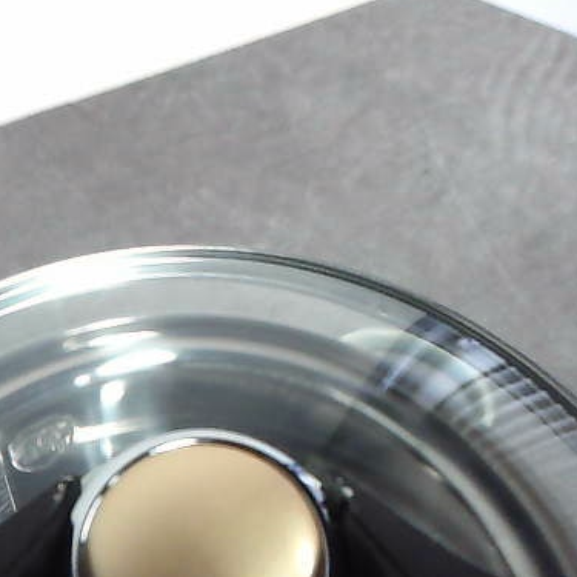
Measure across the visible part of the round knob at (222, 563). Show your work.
Real span ≈ 3.7 cm
Edges: (79, 563), (325, 563)
Span in pixels = 325 - 79 = 246 px
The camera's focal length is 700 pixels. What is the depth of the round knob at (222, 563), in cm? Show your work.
Depth = focal length × real span / span in pixels = 700 × 3.7 / 246 = 10.5 cm
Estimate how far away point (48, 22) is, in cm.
61.3
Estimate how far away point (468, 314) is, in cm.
47.9
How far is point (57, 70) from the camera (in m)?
0.65
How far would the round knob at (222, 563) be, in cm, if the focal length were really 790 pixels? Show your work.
Depth = focal length × real span / span in pixels = 790 × 3.7 / 246 = 11.9 cm
